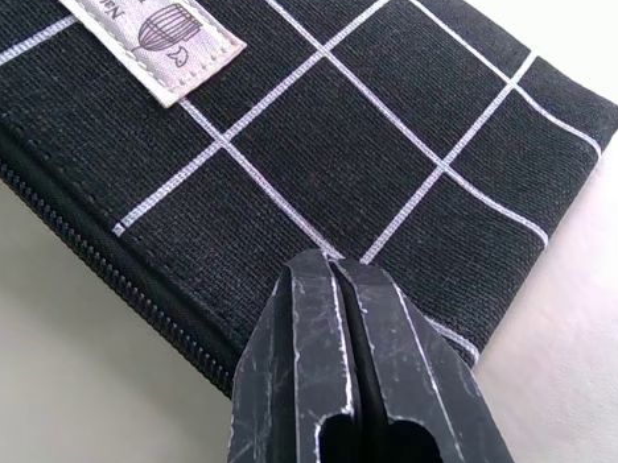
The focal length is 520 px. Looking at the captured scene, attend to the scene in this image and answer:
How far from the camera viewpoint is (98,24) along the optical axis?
0.365 ft

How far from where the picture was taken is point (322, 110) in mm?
123

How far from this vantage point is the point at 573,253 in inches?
5.82

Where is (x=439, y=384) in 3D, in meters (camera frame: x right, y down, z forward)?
(0.015, 0.018, 0.063)

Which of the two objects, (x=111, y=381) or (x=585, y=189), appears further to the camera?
(x=585, y=189)

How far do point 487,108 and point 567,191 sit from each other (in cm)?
2.9

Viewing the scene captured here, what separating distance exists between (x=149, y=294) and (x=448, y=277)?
6.3cm

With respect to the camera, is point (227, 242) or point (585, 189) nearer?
point (227, 242)

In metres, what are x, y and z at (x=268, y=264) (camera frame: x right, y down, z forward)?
(-0.008, 0.006, 0.103)

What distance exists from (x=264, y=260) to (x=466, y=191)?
5.4cm

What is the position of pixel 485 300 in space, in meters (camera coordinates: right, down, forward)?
(0.039, 0.015, 0.116)

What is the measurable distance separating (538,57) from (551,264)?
0.196 ft

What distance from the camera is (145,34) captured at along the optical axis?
0.11 metres

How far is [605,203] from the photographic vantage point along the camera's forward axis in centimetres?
15.7

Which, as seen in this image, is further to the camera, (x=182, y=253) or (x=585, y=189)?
(x=585, y=189)

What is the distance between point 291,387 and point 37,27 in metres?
0.10

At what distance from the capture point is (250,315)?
9.7cm

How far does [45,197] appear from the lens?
9.8cm

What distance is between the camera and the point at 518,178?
132mm

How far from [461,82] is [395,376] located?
99 mm

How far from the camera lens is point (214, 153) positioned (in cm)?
11.0
